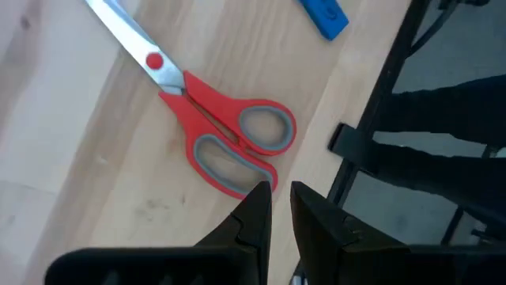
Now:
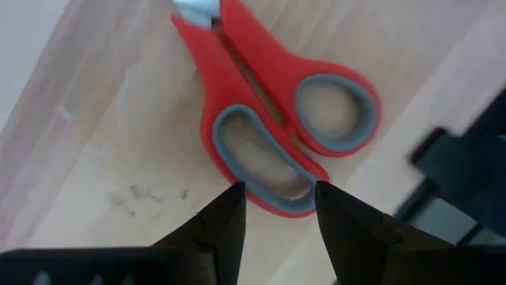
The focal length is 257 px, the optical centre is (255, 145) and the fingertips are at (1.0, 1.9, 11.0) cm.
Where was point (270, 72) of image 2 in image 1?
[221, 112]
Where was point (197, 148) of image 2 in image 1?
[185, 167]
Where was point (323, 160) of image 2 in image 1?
[268, 158]
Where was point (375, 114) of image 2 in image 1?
[292, 124]
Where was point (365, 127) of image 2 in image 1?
[288, 132]
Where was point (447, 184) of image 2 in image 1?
[358, 160]
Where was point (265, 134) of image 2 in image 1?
[228, 150]
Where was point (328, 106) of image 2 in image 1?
[263, 124]
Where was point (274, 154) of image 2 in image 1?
[237, 162]
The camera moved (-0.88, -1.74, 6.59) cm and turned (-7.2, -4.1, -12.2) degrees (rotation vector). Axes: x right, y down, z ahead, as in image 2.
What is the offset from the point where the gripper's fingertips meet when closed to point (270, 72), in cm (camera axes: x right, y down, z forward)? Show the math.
Match in image 1: (221, 112)
Lens distortion: small
Corrected for the turn = (221, 112) rotated by (7.2, 4.1, 12.2) degrees = (250, 74)
Shift in x = 250 - 270 = -20 px
Pixels from centre = 250 - 255 = -5 px
Depth = (focal length * move right - pixels from centre * move ahead) / shift = (257 * (-0.88) - (-5) * 6.59) / (-20) = (-226.16 - (-32.95)) / (-20) = -193.21 / (-20) = 9.7 cm
Right of the camera = (x - centre x) * depth / focal length = (270 - 255) * 9.7 / 257 = 0.6 cm
Down from the camera = (y - centre y) * depth / focal length = (72 - 145) * 9.7 / 257 = -2.8 cm
Offset = (right, down, depth) - fingertips = (0.6, -2.8, 9.7) - (1.0, 1.9, 11.0) = (-0.4, -4.7, -1.3) cm
If I closed now, would that point be between the fingertips? no
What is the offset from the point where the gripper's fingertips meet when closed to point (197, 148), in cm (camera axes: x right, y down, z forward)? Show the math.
Match in image 1: (185, 167)
Lens distortion: small
Corrected for the turn = (185, 167) rotated by (7.2, 4.1, 12.2) degrees = (205, 122)
Shift in y = 122 - 148 = -26 px
Pixels from centre = 122 - 145 = -23 px
Depth = (focal length * move down - pixels from centre * move ahead) / shift = (257 * (-1.74) - (-23) * 6.59) / (-26) = (-447.18 - (-151.57)) / (-26) = -295.61 / (-26) = 11.4 cm
Right of the camera = (x - centre x) * depth / focal length = (197 - 255) * 11.4 / 257 = -2.6 cm
Down from the camera = (y - centre y) * depth / focal length = (148 - 145) * 11.4 / 257 = 0.1 cm
Offset = (right, down, depth) - fingertips = (-2.6, 0.1, 11.4) - (1.0, 1.9, 11.0) = (-3.6, -1.8, 0.4) cm
If I closed now, would that point be between the fingertips? maybe
